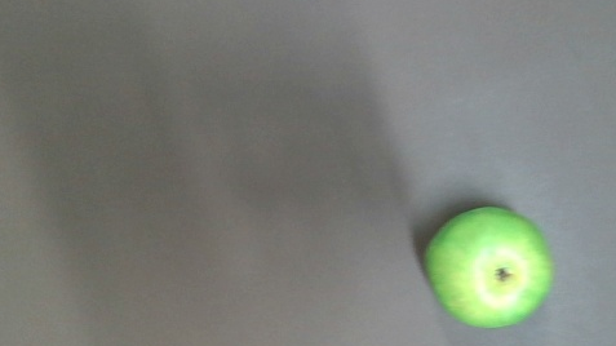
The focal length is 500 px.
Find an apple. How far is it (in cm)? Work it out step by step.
Position in the image: (487, 258)
Endpoints: (462, 213), (517, 322)
Size in the image = sqrt((517 - 462)**2 + (322 - 213)**2) = 122 px
Physical size ~ 7.3 cm
Distance from the camera = focal length * physical size / size in the image = 500 * 7.3 / 122 = 29.9 cm
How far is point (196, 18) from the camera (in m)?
0.377
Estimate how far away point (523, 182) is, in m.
0.351
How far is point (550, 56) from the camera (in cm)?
34.6
